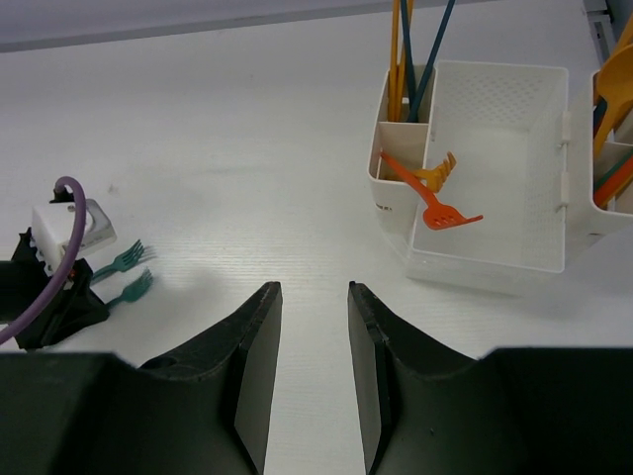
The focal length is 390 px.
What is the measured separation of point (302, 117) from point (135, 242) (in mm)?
260

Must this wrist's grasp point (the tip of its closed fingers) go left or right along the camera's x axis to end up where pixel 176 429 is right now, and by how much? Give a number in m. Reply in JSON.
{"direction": "left", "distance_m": 0.017}

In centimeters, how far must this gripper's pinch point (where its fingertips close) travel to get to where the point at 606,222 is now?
26.0

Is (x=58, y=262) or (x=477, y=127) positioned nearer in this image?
(x=58, y=262)

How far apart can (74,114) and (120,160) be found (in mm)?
123

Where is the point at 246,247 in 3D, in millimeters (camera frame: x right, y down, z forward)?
(-77, 14, 456)

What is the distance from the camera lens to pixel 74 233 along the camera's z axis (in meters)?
0.31

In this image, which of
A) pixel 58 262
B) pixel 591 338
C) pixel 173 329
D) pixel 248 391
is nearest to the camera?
pixel 248 391

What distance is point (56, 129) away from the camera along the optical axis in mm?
562

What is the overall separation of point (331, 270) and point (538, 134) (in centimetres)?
26.1

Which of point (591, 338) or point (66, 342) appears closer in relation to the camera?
point (591, 338)

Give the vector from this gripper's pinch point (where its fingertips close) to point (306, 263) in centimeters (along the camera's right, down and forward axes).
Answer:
(-0.8, 1.0, 29.0)

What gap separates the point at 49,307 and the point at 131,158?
24.4cm

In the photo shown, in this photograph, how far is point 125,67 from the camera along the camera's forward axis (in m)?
0.58

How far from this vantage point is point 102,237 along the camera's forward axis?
337mm

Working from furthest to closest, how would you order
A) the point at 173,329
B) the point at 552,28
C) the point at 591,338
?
1. the point at 552,28
2. the point at 173,329
3. the point at 591,338

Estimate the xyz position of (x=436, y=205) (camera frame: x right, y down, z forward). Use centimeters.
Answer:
(8.0, -2.0, 25.3)

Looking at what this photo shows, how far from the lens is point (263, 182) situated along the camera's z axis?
0.48 meters

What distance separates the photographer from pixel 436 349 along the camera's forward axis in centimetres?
8.1

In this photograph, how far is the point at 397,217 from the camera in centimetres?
34.3

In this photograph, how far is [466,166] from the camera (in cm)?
44.2

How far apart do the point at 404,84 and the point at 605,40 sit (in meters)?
0.33

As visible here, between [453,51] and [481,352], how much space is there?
0.37 m

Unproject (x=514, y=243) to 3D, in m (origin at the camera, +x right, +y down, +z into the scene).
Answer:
(0.212, 0.008, 0.407)

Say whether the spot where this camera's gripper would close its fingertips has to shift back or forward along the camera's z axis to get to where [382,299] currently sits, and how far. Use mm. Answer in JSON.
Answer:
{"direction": "forward", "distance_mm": 264}

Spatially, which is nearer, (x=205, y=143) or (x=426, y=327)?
(x=426, y=327)

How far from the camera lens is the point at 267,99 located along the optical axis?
0.52 metres
